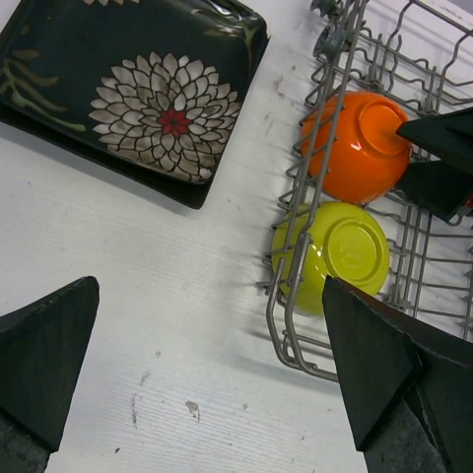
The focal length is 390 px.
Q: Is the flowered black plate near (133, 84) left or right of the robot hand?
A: Left.
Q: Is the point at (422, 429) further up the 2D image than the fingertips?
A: No.
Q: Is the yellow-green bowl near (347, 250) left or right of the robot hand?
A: Right.
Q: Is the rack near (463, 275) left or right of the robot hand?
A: Right.
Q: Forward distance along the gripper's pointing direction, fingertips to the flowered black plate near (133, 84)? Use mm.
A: About 251 mm.
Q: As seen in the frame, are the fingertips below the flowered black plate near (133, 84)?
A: Yes.
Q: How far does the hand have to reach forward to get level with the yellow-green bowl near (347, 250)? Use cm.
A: About 13.1 cm.
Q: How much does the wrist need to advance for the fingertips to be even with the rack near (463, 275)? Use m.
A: About 0.178 m.
